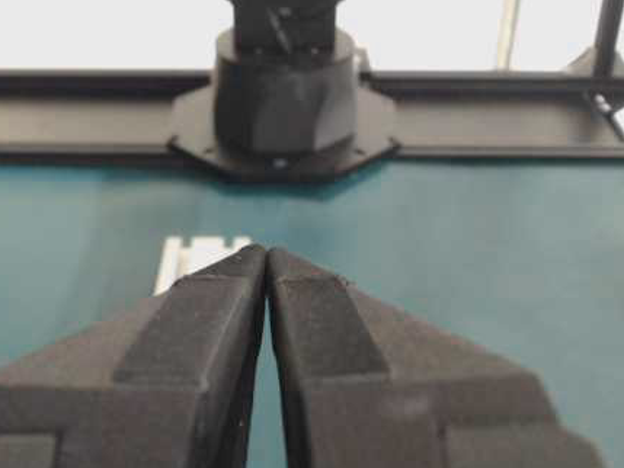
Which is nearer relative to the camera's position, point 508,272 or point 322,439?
point 322,439

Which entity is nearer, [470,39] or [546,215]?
[546,215]

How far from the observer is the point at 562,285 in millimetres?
691

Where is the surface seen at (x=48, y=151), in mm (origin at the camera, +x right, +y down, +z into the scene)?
(-241, -75, 843)

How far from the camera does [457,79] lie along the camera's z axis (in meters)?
1.016

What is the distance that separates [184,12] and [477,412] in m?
1.191

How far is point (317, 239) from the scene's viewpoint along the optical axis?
74.2 cm

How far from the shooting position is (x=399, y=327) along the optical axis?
115 millimetres

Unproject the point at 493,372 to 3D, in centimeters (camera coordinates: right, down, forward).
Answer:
(1.9, 1.5, 9.9)

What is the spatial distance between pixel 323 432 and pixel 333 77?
0.715 m

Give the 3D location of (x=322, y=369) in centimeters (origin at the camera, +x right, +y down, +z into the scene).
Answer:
(0.1, 1.5, 10.2)

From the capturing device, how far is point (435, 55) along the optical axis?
136.0cm

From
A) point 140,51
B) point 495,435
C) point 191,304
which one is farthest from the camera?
point 140,51

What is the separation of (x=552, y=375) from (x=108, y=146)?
46.1 centimetres

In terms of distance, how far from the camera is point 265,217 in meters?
0.770

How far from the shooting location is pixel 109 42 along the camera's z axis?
1.241 m

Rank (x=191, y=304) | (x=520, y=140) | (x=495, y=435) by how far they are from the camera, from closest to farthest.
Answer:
(x=495, y=435) → (x=191, y=304) → (x=520, y=140)

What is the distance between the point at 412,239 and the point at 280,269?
0.605m

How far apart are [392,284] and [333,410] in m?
0.599

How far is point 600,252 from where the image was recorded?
733 millimetres

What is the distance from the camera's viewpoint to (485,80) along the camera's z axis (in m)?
1.016

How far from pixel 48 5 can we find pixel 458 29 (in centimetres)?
57.6

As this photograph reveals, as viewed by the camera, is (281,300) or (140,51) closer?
(281,300)
